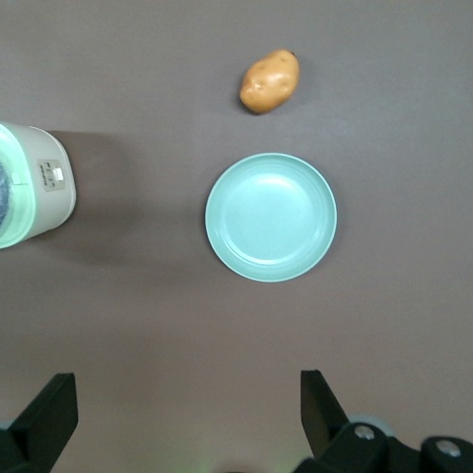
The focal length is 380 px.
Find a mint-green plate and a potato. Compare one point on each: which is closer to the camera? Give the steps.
Mint-green plate: at (271, 218), depth ≈ 59.4 cm
Potato: at (270, 81), depth ≈ 51.2 cm
Depths: 51.2 < 59.4
Closer to the camera: potato
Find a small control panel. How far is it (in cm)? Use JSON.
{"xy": [50, 176], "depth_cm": 50.9}
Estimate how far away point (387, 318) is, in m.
0.62
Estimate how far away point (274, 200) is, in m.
0.59
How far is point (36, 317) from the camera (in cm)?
66.3
